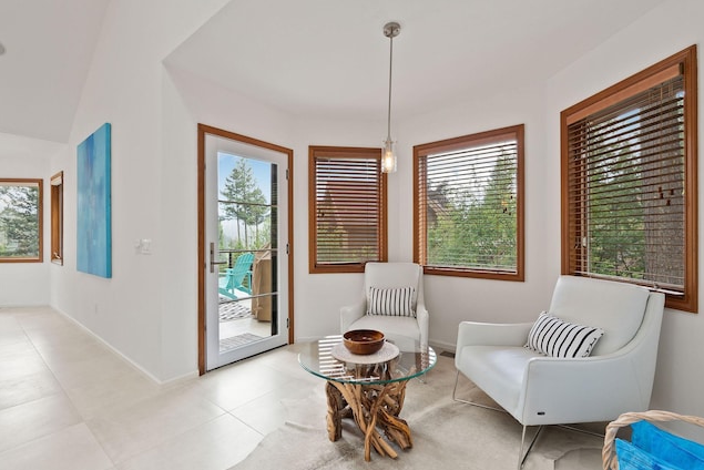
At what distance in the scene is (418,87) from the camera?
9.94 feet

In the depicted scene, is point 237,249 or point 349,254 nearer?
point 237,249

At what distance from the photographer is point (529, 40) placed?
2.32 m

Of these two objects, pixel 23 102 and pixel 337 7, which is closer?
pixel 337 7

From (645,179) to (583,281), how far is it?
709mm

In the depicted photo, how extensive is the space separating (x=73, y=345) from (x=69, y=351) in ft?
0.76

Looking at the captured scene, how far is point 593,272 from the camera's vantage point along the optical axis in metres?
2.54

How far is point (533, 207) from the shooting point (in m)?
2.98

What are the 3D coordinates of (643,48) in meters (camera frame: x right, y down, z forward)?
(1.74, -1.12, 2.09)

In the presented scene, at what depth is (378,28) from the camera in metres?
2.22

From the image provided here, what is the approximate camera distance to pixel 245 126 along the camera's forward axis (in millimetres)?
3193

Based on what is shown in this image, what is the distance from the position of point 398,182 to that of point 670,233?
2313 mm

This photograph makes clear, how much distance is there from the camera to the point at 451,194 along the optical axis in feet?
11.4

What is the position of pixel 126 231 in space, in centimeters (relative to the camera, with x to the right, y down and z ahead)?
(-197, -3, 306)

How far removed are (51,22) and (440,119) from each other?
3846 mm

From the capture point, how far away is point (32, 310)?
526 cm

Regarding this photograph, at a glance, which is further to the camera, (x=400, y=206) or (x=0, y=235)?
(x=0, y=235)

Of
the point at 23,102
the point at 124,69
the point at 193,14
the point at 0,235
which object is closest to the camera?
the point at 193,14

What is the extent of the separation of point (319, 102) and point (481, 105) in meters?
1.52

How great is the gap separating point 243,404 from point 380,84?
2.69m

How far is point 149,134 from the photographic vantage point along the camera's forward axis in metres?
2.73

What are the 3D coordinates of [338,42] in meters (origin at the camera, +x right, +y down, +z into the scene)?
(-0.09, -1.30, 2.37)

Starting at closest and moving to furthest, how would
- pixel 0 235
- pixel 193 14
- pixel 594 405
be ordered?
pixel 594 405, pixel 193 14, pixel 0 235
